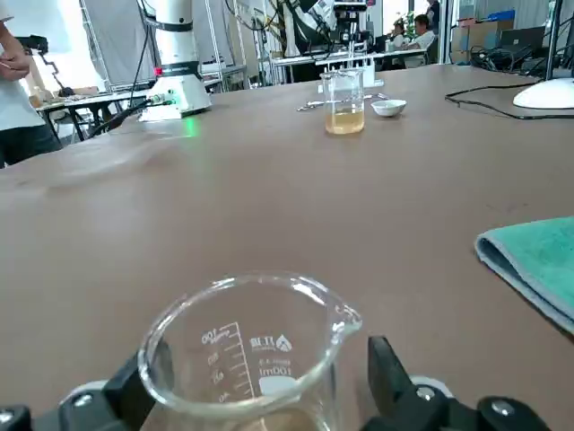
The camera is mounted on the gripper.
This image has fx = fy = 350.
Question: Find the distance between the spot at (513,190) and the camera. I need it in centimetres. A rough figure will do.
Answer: 33 cm

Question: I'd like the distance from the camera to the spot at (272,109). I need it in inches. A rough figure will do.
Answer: 39 in

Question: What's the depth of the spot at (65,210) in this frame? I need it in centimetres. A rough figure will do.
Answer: 43 cm

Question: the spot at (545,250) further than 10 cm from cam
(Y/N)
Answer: Y

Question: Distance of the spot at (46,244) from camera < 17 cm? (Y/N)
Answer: N

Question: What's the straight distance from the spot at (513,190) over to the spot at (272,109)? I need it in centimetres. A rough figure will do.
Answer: 75 cm

